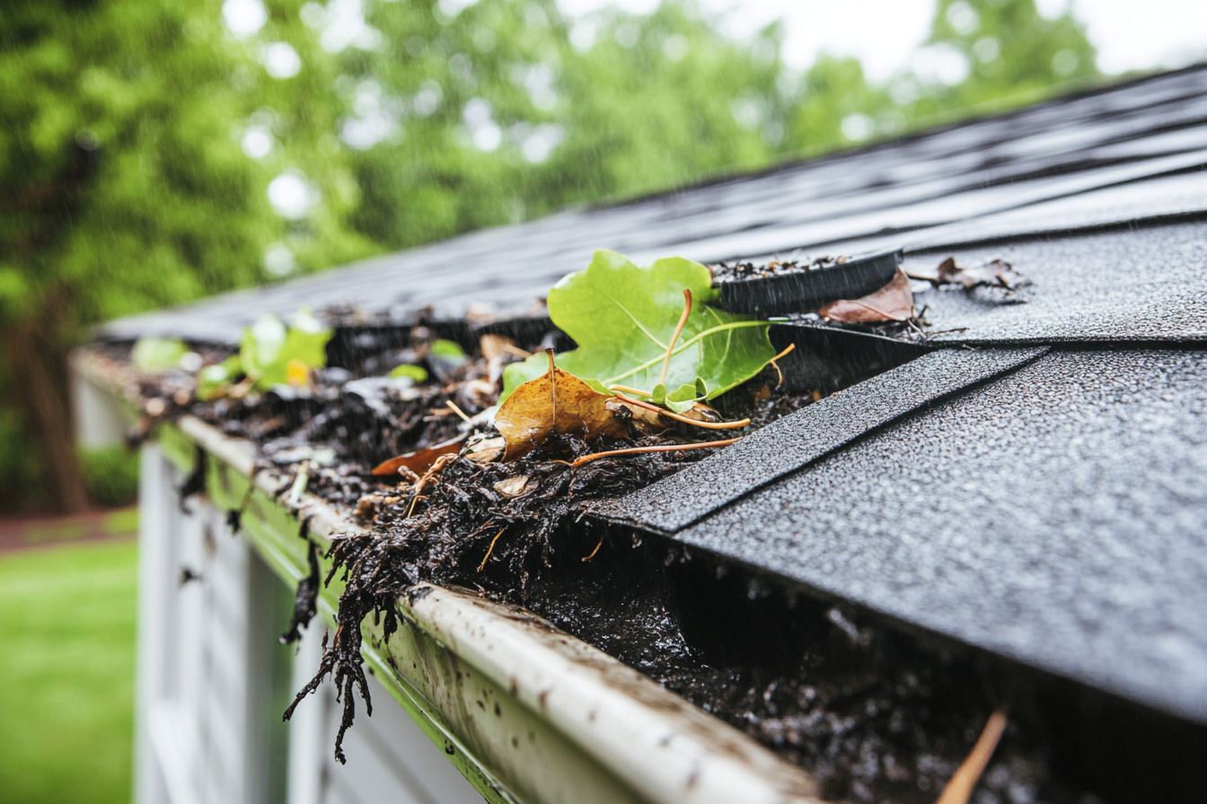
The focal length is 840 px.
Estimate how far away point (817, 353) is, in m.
0.465
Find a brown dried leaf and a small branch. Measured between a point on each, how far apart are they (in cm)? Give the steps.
Brown dried leaf: at (554, 413), depth ≈ 38.9 cm
Small branch: at (655, 450), depth ≈ 37.7 cm
Gap across the image ≈ 4.9 cm
Depth gap = 38.9 − 37.7 = 1.2 cm
Straight-line distance = √(gap across the image² + depth gap²) = √(4.9² + 1.2²) = 5.0 cm
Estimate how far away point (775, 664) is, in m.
0.275
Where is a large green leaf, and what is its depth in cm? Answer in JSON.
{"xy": [646, 328], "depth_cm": 46.0}
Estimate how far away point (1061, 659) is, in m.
0.201
